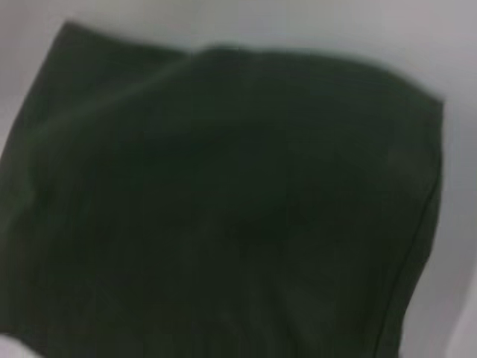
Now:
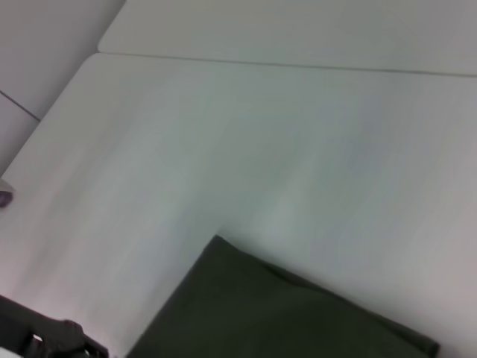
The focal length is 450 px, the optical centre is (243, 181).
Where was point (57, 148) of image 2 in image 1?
out of view
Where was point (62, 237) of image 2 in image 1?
out of view
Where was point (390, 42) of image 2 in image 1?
out of view
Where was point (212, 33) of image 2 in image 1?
out of view
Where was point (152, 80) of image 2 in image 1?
out of view
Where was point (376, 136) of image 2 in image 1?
out of view
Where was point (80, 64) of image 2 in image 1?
out of view
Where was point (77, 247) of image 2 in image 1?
out of view
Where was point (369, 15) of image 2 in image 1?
out of view
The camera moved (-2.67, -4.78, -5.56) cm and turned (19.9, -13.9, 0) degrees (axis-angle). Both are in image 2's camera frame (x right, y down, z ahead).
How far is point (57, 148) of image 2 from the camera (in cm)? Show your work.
Match in image 1: out of view, so can't triangulate
Depth ≈ 73.0 cm
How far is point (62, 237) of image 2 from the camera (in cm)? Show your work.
Match in image 1: out of view, so can't triangulate
Depth ≈ 60.6 cm
